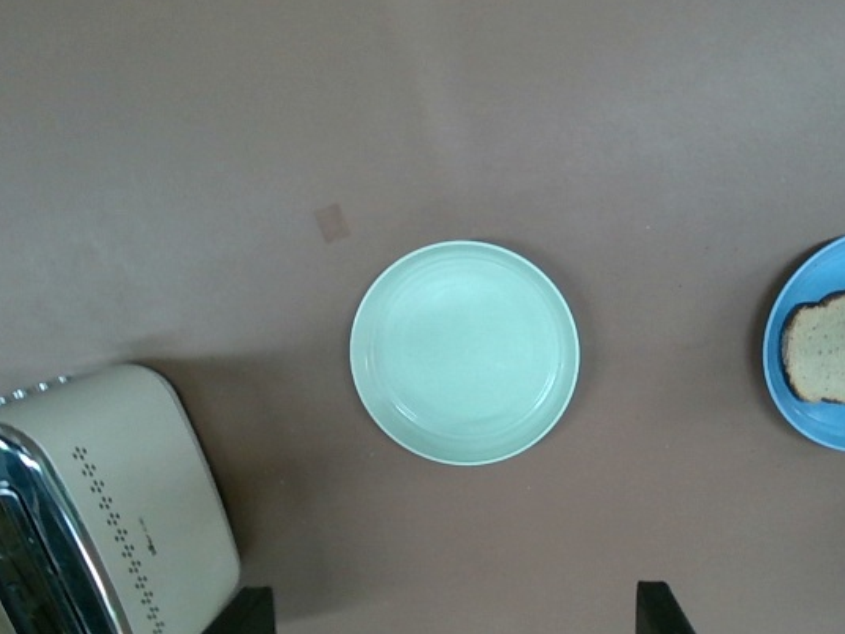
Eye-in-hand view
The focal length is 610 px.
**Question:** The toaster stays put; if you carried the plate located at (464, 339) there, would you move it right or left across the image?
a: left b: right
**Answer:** a: left

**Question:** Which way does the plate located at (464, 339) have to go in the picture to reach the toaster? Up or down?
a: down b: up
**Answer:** a: down

